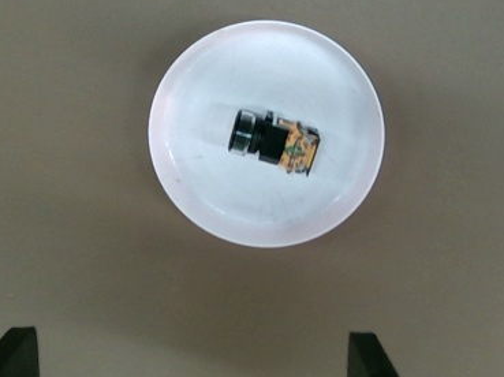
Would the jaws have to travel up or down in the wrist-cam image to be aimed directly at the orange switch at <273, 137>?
Up
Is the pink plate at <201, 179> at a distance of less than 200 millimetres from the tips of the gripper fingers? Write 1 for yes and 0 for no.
0
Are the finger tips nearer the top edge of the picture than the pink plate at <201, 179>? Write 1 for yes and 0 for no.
0
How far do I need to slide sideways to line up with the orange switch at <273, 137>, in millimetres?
Right by 44 millimetres
